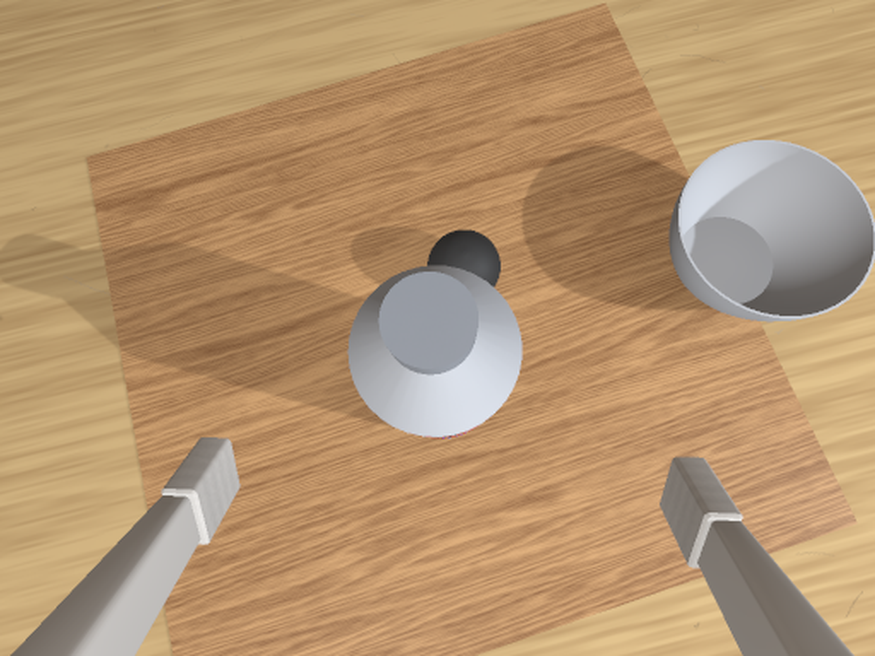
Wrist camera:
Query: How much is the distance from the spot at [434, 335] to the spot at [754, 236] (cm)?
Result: Around 26.2 cm.
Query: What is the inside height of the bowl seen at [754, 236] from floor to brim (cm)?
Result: Around 5.0 cm.
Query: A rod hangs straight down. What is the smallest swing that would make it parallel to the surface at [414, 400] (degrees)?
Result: Around 35 deg.
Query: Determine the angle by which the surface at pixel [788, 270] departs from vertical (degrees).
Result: Around 33 deg.
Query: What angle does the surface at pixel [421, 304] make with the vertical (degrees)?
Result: Around 90 deg.
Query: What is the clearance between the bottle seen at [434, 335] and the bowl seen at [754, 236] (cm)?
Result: Around 10.6 cm.
